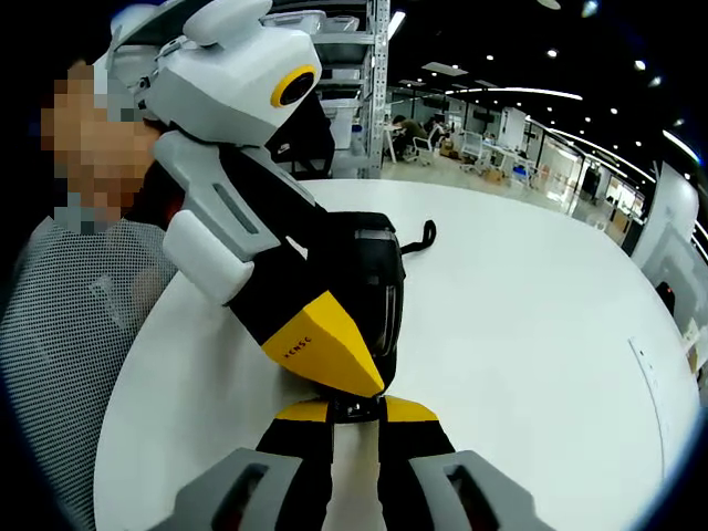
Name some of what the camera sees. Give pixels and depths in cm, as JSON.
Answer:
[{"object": "case", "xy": [371, 282], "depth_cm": 9.3}]

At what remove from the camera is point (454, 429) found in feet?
0.36

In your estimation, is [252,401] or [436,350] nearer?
[252,401]

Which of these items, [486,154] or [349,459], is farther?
[486,154]

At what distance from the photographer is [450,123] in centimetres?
401.9

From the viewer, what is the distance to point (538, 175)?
3.44 metres

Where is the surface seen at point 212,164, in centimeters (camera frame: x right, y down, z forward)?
(-6.0, -4.9, 7.4)

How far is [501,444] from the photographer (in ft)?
0.32

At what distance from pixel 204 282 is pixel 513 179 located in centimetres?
498.6

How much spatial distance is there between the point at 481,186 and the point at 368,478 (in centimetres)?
374.3

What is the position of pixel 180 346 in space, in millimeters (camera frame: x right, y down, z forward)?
(-139, 51, 140)

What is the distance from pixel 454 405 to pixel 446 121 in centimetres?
575.0

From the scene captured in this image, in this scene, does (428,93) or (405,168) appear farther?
(428,93)

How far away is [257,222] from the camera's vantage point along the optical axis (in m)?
0.08

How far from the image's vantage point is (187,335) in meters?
0.15

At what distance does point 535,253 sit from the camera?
0.27 metres

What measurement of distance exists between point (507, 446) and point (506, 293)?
151mm

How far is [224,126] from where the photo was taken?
0.07m
